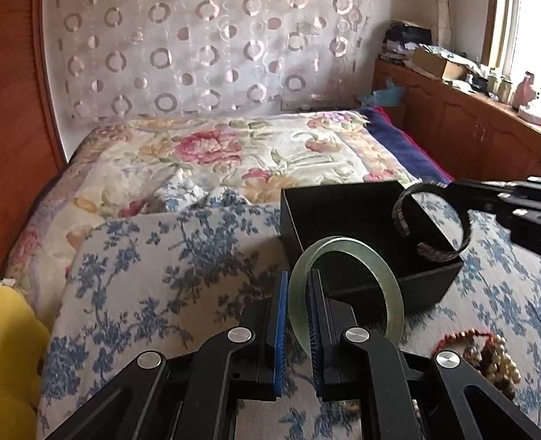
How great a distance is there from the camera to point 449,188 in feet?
0.59

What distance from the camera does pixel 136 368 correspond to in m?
0.07

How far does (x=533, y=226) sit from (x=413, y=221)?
0.16 metres

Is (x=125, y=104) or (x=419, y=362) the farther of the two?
(x=125, y=104)

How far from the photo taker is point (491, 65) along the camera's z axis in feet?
4.38

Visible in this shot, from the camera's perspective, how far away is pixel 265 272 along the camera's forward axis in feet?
0.89

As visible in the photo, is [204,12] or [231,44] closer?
[204,12]

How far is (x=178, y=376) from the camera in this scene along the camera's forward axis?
7.1cm

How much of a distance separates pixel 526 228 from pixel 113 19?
2.19 m

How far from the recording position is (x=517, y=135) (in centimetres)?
96.9

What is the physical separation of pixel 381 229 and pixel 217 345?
262 millimetres

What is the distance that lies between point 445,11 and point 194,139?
1.94 meters

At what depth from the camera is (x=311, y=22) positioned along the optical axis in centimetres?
169.4

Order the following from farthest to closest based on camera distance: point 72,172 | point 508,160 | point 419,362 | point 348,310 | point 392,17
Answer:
point 392,17
point 508,160
point 72,172
point 348,310
point 419,362

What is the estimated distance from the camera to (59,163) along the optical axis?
3.301 feet

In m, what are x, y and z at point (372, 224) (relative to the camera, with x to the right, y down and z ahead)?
(0.110, 0.005, 0.303)

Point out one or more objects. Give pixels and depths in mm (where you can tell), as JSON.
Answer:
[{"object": "pale green jade bangle", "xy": [386, 286]}, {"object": "open black box", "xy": [427, 291], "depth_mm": 206}, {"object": "patterned metal cuff", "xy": [399, 215]}, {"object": "cabinet", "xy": [465, 120], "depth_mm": 1286}]

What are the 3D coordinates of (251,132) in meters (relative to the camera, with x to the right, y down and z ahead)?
(-0.085, -0.376, 1.227)
